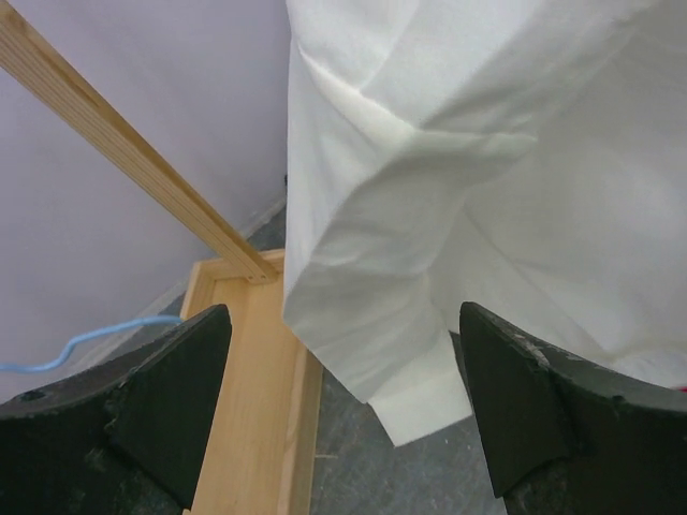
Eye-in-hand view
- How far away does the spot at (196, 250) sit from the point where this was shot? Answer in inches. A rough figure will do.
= 29
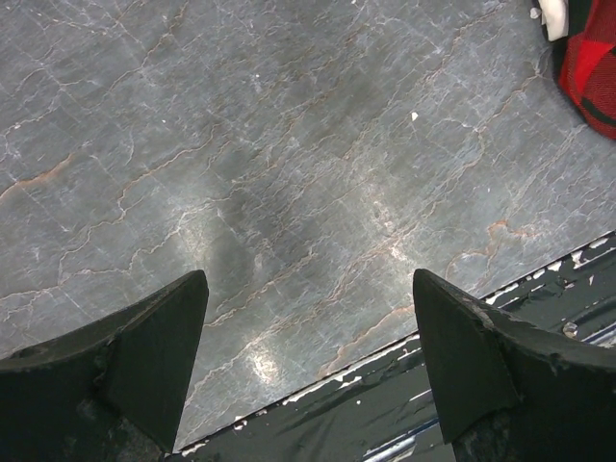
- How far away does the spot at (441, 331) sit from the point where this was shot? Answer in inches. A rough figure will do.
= 5
